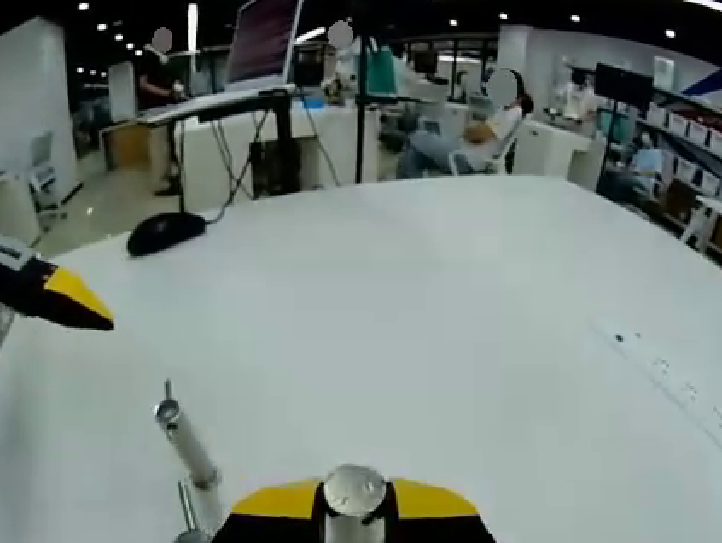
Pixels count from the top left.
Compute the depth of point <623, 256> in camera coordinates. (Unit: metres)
0.466 metres from the camera.
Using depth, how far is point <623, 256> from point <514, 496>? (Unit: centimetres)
About 47.7 centimetres, straight-line.
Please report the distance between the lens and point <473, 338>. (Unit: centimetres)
Somewhere near 28.2 centimetres.
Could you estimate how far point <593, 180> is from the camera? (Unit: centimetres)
Estimated at 314.1 centimetres.
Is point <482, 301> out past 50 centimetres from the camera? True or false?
False.
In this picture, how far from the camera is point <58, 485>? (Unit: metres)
About 0.134 metres.
